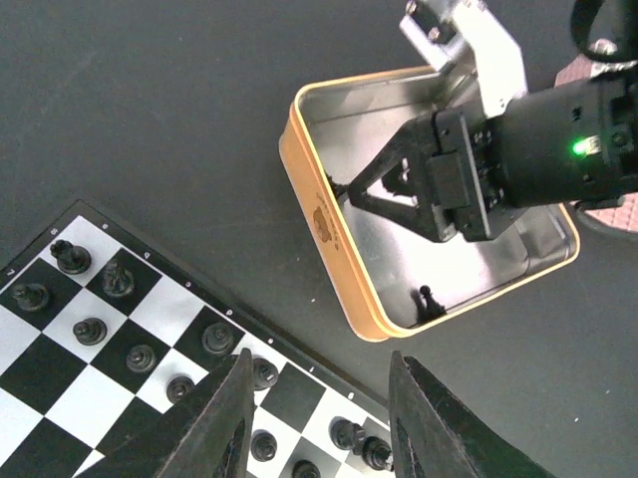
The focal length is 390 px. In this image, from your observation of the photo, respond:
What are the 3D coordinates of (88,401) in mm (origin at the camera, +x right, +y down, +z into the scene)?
(-127, 88, 212)

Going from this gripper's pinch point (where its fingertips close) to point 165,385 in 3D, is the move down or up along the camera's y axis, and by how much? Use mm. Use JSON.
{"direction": "down", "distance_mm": 51}

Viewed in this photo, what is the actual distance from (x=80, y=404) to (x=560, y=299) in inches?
14.63

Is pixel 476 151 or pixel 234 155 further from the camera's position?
pixel 234 155

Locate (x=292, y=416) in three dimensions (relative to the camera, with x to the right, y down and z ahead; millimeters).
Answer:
(-17, 107, 238)

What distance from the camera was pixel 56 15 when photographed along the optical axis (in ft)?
0.97

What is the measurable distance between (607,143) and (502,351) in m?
0.20

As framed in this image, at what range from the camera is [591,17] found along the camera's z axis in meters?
0.16

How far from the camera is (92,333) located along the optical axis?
21.7 cm

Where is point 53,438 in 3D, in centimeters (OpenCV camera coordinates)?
(-14.0, 10.4, 20.3)

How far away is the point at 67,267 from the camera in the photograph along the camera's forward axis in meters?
0.22

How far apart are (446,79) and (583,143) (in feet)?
0.65

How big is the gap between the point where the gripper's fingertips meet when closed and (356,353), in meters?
0.19

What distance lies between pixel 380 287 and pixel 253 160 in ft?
0.45

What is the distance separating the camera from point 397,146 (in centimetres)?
21.3

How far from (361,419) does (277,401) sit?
0.06m

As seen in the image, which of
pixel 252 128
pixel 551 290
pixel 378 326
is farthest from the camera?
pixel 551 290

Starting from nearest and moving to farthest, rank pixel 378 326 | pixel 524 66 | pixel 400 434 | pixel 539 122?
pixel 400 434, pixel 539 122, pixel 378 326, pixel 524 66

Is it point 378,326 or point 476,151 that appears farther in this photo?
point 378,326

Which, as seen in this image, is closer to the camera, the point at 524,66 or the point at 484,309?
the point at 484,309

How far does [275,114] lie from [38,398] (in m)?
0.25

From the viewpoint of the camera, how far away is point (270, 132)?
315 mm

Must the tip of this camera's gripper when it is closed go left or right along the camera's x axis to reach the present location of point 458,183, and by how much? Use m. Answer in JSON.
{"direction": "right", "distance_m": 0.065}

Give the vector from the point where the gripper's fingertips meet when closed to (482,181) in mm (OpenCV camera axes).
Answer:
(77, -62, 91)

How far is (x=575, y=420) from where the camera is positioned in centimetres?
31.0

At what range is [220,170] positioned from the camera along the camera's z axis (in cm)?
29.3

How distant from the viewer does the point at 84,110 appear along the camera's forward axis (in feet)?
0.91
